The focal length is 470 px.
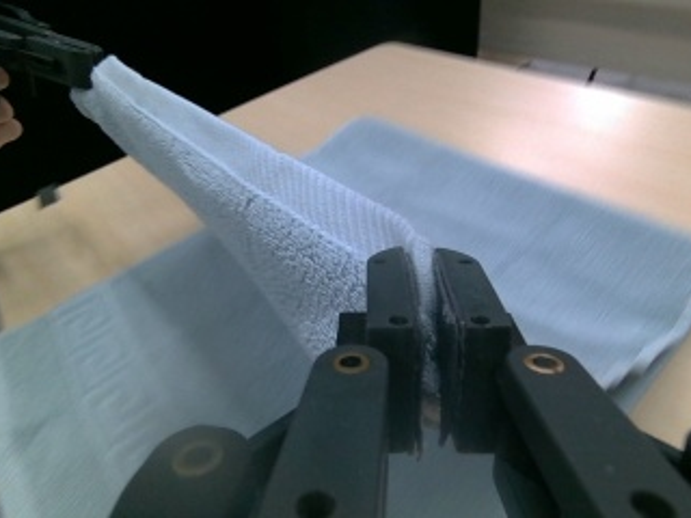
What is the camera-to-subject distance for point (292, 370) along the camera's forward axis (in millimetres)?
302

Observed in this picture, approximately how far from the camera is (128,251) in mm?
442

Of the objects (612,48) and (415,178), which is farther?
(612,48)

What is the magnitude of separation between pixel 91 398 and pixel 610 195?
41.1 centimetres

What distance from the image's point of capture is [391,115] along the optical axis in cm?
55.1

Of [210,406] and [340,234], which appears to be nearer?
[340,234]

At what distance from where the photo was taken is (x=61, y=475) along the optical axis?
0.28 m

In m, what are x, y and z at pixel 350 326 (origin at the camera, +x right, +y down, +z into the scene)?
(0.001, 0.012, 0.087)

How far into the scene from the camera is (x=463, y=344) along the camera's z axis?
0.07 meters

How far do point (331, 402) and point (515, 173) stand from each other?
1.254 feet

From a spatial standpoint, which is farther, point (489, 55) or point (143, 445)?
point (489, 55)

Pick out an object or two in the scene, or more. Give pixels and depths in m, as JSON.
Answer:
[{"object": "towel", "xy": [277, 227], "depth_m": 0.141}]

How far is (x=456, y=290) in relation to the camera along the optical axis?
0.09 meters

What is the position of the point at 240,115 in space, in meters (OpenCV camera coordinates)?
(-0.139, -0.193, 0.638)

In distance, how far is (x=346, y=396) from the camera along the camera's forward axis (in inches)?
2.46

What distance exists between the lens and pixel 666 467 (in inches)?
1.85

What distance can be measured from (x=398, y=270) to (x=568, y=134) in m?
0.43

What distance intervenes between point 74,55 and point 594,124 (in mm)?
444
